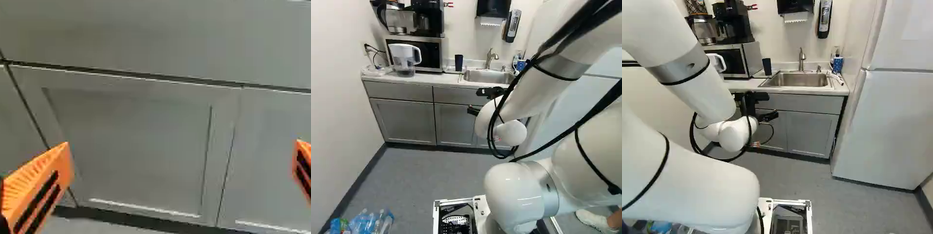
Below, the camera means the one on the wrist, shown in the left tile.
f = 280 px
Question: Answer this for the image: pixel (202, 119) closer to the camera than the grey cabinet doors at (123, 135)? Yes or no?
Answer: yes

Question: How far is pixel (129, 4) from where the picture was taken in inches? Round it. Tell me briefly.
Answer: The depth is 16 in.

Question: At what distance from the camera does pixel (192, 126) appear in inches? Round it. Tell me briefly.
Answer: Around 23 in.

